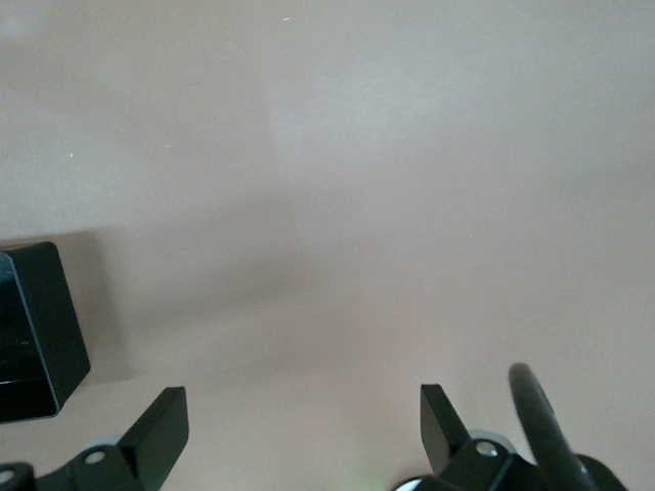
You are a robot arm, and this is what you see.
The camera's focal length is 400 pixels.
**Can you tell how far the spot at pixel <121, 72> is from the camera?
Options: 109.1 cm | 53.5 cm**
53.5 cm

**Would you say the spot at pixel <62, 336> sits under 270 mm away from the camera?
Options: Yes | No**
No

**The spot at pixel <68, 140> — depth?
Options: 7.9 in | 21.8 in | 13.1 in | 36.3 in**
21.8 in

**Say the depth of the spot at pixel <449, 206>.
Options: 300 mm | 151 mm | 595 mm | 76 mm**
595 mm

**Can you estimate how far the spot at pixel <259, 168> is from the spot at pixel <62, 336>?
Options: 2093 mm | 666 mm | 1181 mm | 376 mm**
376 mm

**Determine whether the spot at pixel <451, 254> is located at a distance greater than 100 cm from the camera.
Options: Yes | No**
No

